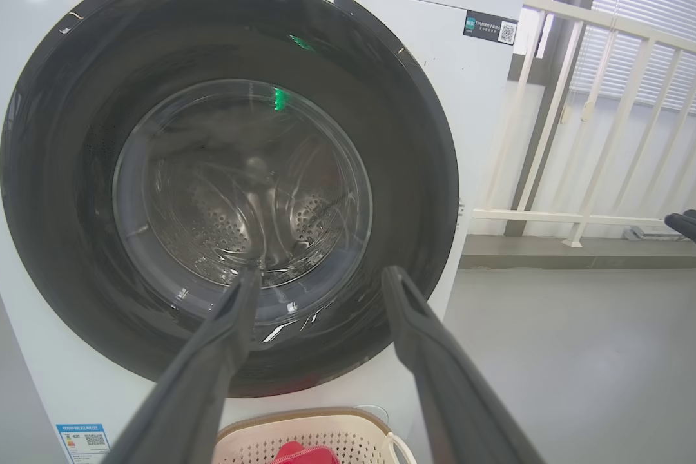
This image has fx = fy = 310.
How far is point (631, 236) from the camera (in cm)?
158.4
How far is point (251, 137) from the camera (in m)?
0.349
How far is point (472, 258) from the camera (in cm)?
138.6
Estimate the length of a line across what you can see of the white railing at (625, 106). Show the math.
Physical size ≈ 85.9 cm
Endpoints: (597, 223), (646, 25)
Size in the image = √((646 - 597)² + (223 - 25)²) = 204 px
